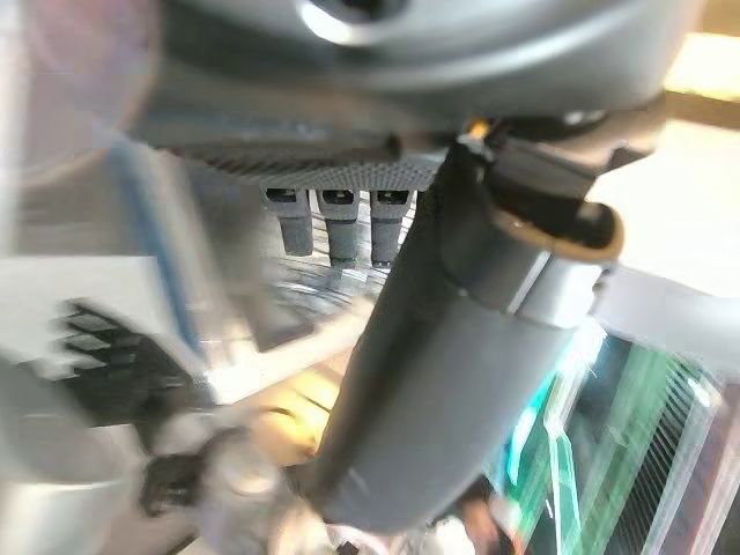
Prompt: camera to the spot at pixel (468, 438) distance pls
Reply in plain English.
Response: 7.6 centimeters from the camera.

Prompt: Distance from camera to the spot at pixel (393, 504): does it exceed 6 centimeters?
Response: yes

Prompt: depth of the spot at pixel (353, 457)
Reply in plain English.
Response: Close to 9.0 centimeters.

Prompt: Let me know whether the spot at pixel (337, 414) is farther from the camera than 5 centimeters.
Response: yes

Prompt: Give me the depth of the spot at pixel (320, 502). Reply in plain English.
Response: It's 10.3 centimeters away.

